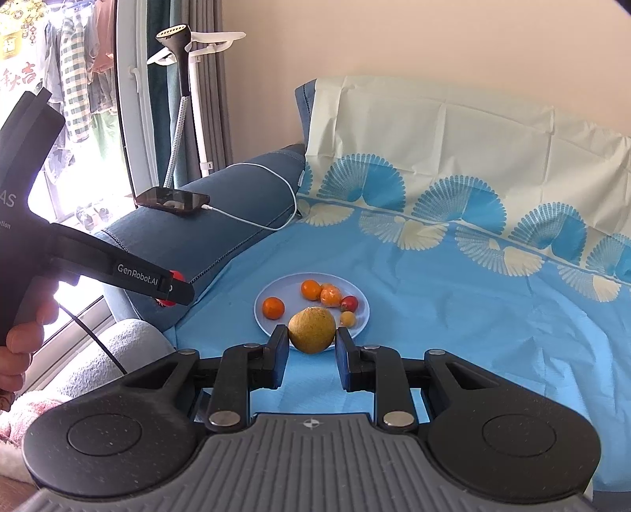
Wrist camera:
Locate a yellow fruit with one point. Answer "skip" if you can't see it.
Answer: 312,329
